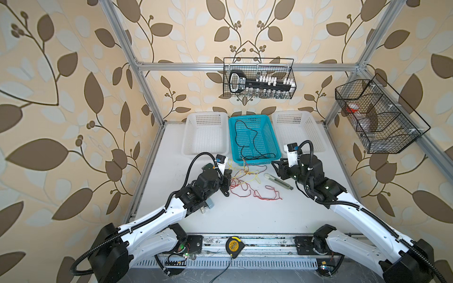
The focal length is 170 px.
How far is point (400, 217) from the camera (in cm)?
71.1
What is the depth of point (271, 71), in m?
0.929
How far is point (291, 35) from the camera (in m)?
0.830
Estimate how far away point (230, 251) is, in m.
0.713
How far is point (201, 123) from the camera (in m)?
1.179
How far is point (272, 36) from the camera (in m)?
0.832
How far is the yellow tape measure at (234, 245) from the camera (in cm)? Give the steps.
Opposite edges: (227, 239), (240, 251)
Actual size ≈ 7.0 cm
Size in the image = √((240 - 227)² + (251 - 239)²) = 18 px
Distance from the camera = focal length × actual size / size in the image = 170 × 7.0 / 18 = 66.1 cm
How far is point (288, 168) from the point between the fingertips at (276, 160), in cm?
10.4
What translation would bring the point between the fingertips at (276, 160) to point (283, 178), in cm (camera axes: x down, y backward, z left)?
6.2, 9.1, -0.7
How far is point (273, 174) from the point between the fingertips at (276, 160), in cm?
21.0
